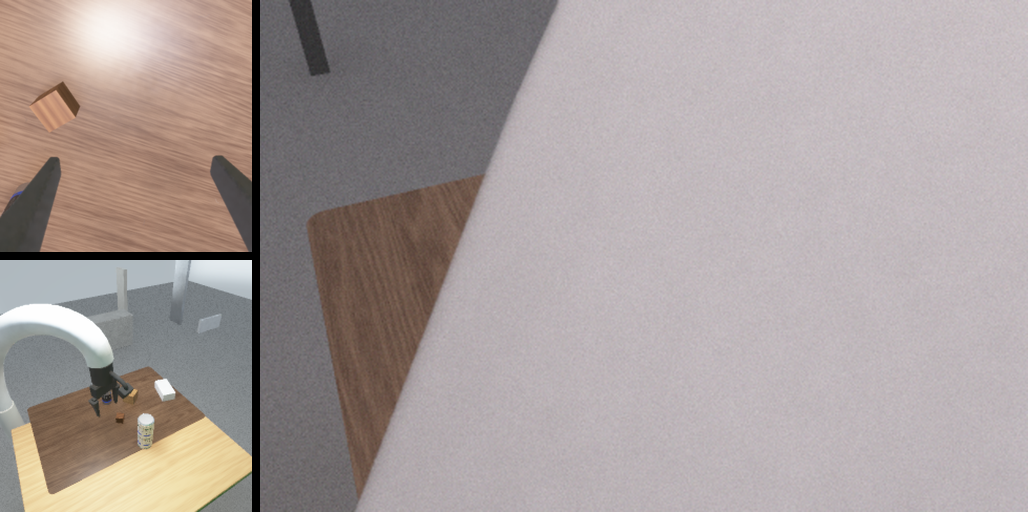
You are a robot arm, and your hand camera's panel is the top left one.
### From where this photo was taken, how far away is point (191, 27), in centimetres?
Maybe 21.8 centimetres.

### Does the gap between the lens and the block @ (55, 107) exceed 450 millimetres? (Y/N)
N

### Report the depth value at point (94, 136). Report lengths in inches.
The camera is 10.2 inches from point (94, 136).

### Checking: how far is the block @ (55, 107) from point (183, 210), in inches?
Around 7.7 inches.

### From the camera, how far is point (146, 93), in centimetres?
Maybe 24.1 centimetres.

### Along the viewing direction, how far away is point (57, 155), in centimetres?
The depth is 26.8 centimetres.

